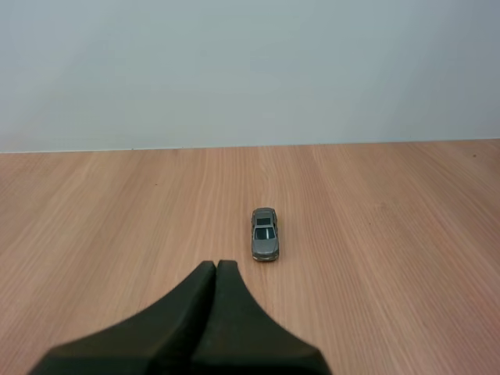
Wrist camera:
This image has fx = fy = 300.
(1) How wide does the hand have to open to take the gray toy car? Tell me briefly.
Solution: Close to 1.0 inches.
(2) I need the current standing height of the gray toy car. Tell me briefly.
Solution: It's 0.9 inches tall.
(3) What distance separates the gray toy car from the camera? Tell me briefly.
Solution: The depth is 11.2 inches.
